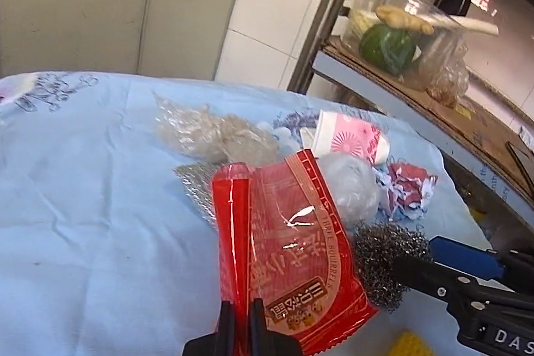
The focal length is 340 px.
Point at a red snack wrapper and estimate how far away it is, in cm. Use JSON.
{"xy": [286, 251], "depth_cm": 14.6}
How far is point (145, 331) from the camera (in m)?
0.171
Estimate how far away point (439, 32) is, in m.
0.434
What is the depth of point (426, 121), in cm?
46.7
